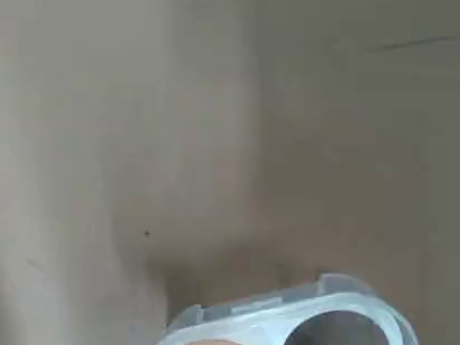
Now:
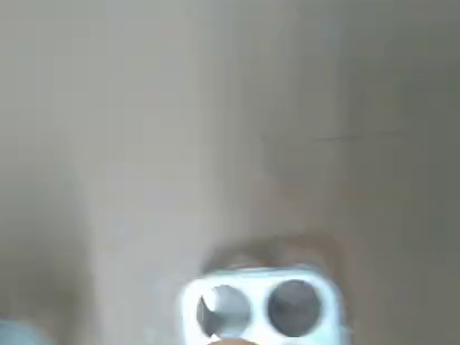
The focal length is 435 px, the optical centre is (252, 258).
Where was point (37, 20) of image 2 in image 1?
out of view
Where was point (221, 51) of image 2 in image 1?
out of view
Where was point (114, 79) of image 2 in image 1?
out of view
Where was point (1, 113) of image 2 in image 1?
out of view
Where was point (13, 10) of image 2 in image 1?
out of view
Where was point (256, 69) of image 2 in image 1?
out of view
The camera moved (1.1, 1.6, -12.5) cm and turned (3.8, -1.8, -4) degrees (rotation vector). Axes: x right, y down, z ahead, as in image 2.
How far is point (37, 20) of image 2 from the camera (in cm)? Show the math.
Match in image 1: out of view, so can't triangulate
Depth ≈ 29.2 cm
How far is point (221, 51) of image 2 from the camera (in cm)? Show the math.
Match in image 1: out of view, so can't triangulate
Depth ≈ 28.8 cm
